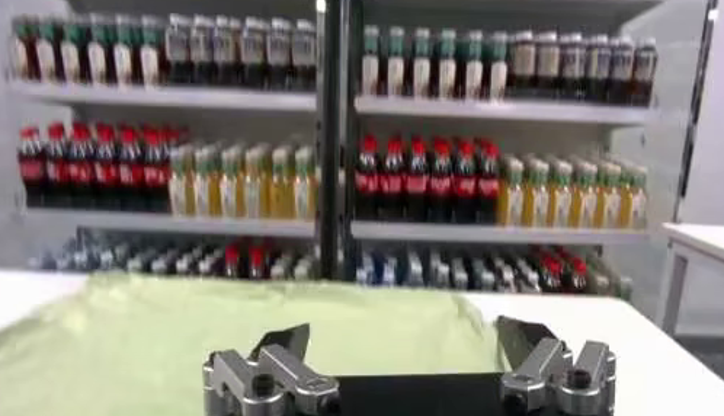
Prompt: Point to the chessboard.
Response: Chessboard not found.

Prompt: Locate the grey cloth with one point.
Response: No grey cloth in this image.

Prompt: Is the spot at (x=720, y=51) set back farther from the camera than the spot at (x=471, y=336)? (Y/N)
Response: Y.

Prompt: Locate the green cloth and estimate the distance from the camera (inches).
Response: (x=98, y=376), 14 in

